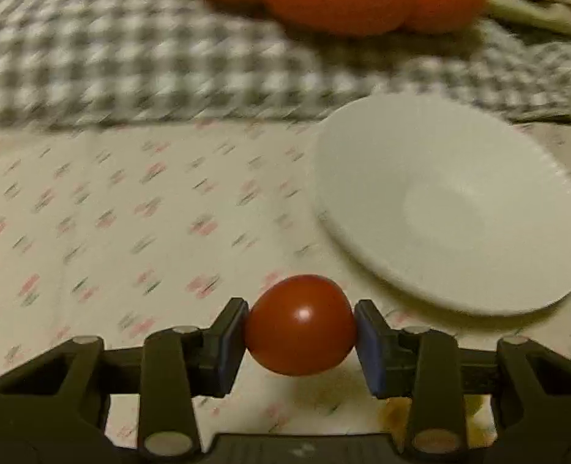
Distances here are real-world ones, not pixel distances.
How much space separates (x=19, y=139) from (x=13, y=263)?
13.3cm

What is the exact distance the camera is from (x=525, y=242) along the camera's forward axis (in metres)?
0.30

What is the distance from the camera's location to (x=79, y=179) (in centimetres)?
32.1

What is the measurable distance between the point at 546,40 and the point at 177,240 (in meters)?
0.59

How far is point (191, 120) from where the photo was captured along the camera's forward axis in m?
0.37

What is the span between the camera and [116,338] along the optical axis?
0.799 feet

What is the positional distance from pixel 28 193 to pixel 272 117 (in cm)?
21.0

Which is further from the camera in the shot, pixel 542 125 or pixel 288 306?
pixel 542 125

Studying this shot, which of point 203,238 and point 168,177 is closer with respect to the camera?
point 203,238

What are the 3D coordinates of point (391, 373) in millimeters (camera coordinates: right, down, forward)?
(25, 34, 104)

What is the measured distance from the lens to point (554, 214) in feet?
1.00

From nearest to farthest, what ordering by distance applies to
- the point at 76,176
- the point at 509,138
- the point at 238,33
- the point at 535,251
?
1. the point at 535,251
2. the point at 76,176
3. the point at 509,138
4. the point at 238,33

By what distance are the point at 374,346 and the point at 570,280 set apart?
0.687 feet

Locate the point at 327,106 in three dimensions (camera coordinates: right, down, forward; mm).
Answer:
(36, -108, 382)

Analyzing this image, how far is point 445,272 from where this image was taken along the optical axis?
275 millimetres

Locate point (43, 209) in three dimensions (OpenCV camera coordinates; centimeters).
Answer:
(-17.6, -1.4, 29.8)

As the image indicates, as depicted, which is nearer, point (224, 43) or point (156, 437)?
point (156, 437)

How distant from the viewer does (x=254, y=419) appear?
22.3 centimetres

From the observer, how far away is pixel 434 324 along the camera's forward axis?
26.8 cm

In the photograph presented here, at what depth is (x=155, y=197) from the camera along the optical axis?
1.042 ft

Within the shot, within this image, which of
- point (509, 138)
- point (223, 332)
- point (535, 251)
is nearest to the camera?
point (223, 332)

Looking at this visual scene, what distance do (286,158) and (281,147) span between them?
0.01 m

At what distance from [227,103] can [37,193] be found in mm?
171
